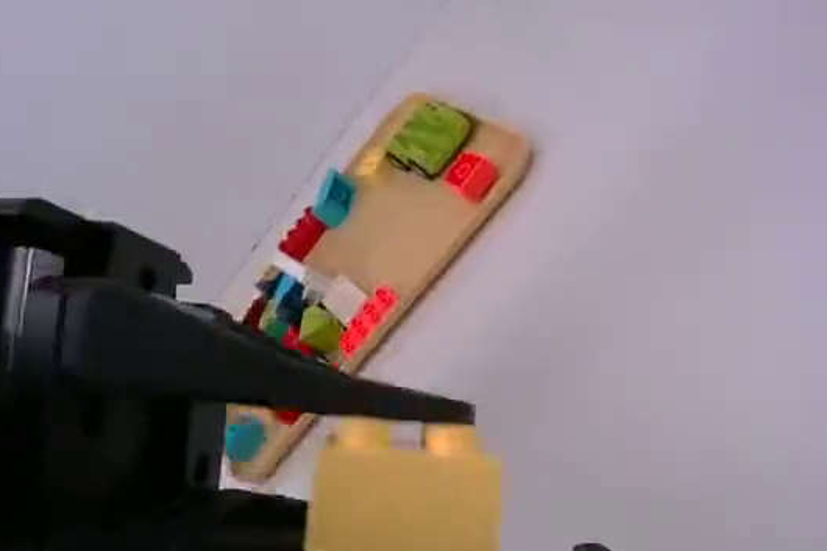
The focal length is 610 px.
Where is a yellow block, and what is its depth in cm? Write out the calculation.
Location: (392, 506)
Edge pixels: (313, 488), (500, 502)
Apparent span = sqrt((500 - 313)^2 + (502 - 488)^2) = 188 px
Actual span: about 3.2 cm
Depth = focal length * actual span / apparent span = 610 * 3.2 / 188 = 10.4 cm
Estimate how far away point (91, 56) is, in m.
0.66
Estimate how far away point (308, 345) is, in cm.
52.8
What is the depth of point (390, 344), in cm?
48.8
